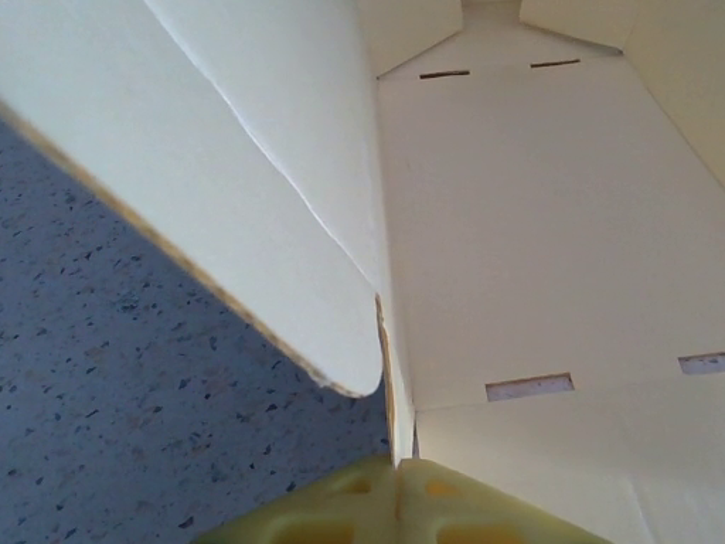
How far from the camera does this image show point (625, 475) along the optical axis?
0.11 meters

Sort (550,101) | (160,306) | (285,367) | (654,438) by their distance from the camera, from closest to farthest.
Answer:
1. (654,438)
2. (285,367)
3. (160,306)
4. (550,101)

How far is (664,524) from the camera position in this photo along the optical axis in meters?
0.10

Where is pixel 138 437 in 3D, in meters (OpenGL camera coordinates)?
(-0.055, -0.041, -0.137)

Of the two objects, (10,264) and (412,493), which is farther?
(10,264)

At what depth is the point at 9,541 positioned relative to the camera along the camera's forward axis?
0.406ft

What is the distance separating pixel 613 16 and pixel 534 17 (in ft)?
0.10

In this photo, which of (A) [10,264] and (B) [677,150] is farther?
(A) [10,264]

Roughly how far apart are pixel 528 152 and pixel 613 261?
0.168 feet

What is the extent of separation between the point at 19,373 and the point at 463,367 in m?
0.12

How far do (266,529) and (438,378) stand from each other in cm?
6.9

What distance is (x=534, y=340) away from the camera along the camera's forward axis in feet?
0.43

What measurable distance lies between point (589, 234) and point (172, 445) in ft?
0.40

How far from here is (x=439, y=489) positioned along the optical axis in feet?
0.26

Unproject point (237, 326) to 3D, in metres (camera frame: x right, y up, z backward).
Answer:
(-0.035, -0.015, -0.156)

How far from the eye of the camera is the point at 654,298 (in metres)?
0.13

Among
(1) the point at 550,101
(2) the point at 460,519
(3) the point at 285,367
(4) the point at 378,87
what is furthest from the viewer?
(4) the point at 378,87

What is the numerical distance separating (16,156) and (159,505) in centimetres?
19.4

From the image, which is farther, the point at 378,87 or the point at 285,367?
the point at 378,87

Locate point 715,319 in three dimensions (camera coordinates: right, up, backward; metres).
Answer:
(0.085, -0.011, -0.127)

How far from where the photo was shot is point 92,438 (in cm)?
13.9

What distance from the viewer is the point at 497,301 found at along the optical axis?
0.14 meters

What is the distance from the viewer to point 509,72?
20.9cm
